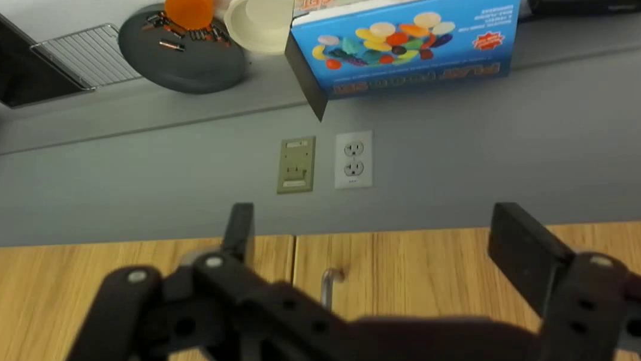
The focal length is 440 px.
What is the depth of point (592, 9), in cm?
69.5
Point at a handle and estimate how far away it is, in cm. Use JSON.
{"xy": [333, 275], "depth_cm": 30.8}
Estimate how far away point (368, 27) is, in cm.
58.7
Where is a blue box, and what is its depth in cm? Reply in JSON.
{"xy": [408, 40], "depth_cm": 60.0}
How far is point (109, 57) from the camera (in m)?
0.98
